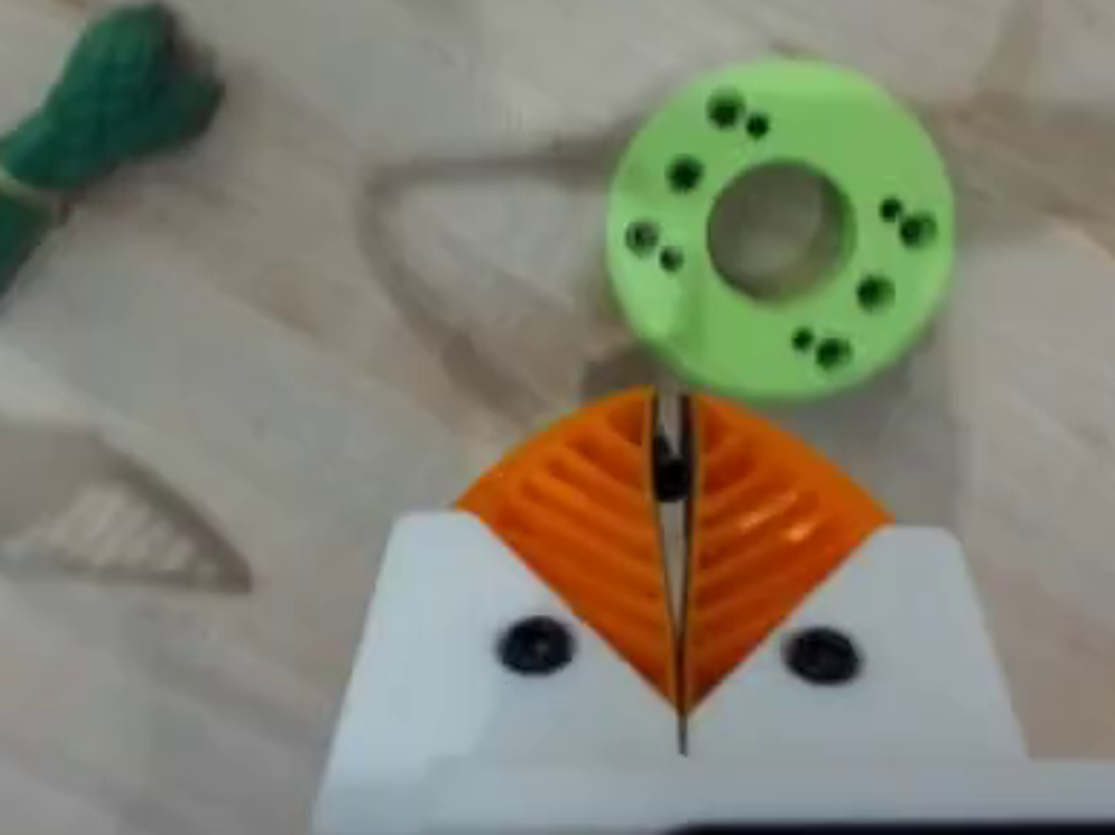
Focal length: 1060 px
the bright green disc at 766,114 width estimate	8.7 centimeters
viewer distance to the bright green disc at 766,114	26.3 centimeters
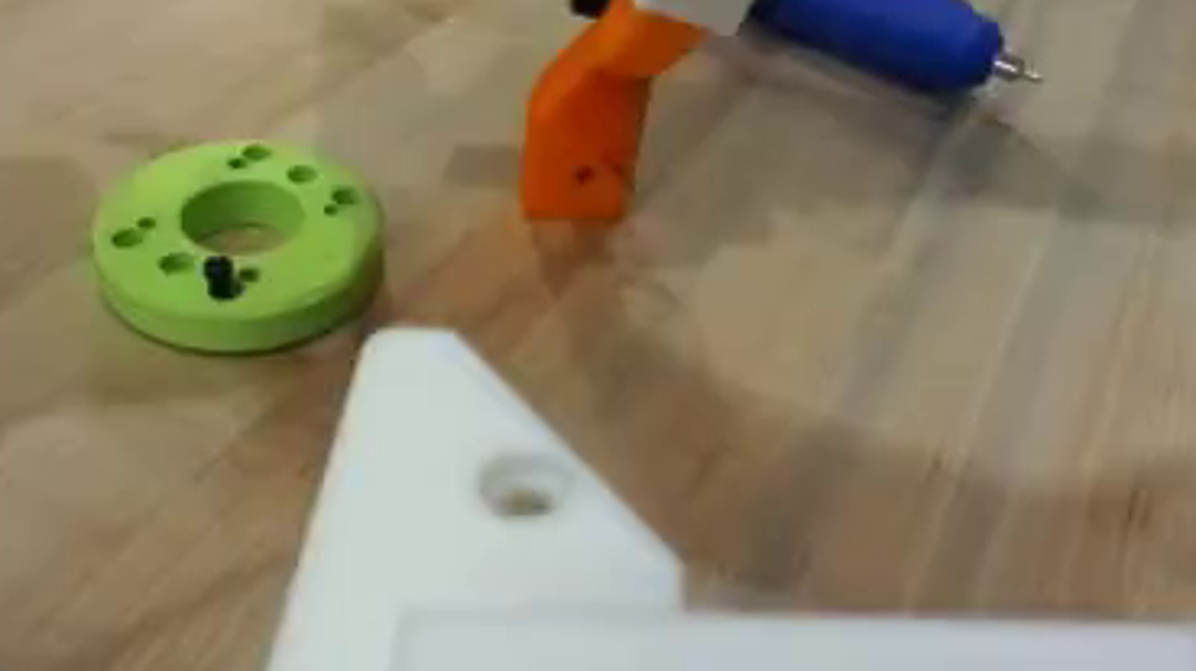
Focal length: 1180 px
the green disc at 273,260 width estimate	8.6 centimeters
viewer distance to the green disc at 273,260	37.0 centimeters
